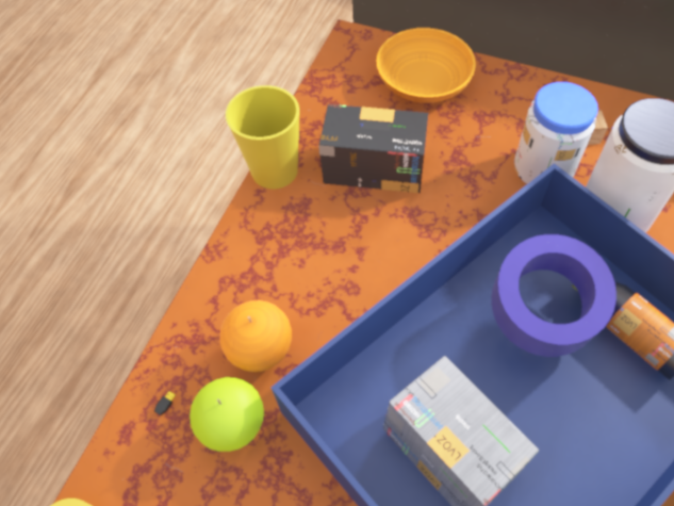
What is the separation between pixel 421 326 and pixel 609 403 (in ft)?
0.686

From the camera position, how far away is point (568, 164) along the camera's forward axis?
73.6cm

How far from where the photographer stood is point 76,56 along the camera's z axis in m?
2.004

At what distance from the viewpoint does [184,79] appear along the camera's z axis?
1.934m

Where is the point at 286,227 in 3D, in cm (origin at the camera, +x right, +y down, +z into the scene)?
(-5.9, -3.1, 77.4)

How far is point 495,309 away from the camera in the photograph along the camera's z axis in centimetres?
64.6

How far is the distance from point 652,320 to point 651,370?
2.37 inches

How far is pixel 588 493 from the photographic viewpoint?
0.593 m

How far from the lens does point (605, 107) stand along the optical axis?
85.2 cm

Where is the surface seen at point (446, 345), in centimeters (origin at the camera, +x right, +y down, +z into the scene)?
(11.8, 10.0, 68.0)

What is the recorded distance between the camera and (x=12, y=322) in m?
1.538

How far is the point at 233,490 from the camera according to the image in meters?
0.619

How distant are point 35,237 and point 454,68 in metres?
1.218

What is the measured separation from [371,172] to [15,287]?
1163 millimetres

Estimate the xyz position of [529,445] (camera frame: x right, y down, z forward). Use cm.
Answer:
(17.1, 17.1, 55.5)

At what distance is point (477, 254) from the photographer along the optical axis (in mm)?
727
